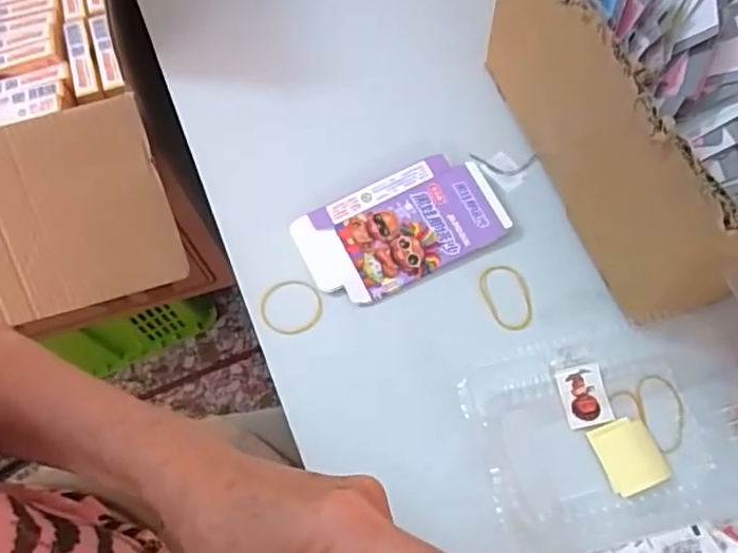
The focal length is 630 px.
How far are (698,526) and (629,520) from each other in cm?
4.0

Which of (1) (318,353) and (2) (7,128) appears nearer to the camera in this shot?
(1) (318,353)

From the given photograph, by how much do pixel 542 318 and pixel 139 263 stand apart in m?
0.373

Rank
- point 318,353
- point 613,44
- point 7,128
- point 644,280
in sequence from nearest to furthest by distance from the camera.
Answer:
1. point 613,44
2. point 644,280
3. point 318,353
4. point 7,128

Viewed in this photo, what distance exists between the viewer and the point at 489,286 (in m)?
0.455

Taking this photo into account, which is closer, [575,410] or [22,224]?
[575,410]

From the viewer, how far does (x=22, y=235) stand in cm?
57.4

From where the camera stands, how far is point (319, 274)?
0.466 m

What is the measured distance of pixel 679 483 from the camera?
1.303 feet

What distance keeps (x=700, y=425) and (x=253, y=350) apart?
875mm

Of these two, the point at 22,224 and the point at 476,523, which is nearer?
the point at 476,523

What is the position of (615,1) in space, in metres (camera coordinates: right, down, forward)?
(0.156, -0.174, 0.397)

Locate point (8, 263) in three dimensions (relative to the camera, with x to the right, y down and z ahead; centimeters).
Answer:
(-33.1, -1.2, 58.2)

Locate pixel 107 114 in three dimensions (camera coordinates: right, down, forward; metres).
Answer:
(-0.233, -0.145, 0.563)

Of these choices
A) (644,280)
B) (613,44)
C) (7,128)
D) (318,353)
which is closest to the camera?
(613,44)

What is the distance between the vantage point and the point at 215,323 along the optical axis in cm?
116.2

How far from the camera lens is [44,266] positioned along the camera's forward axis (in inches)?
22.90

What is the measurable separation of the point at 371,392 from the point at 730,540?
243 mm

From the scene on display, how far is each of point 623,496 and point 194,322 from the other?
2.922 feet

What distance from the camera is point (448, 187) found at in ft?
1.580

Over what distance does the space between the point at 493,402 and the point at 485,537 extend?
0.086 m

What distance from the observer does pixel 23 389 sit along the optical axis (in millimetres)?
290

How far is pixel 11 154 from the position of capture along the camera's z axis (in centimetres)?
55.5
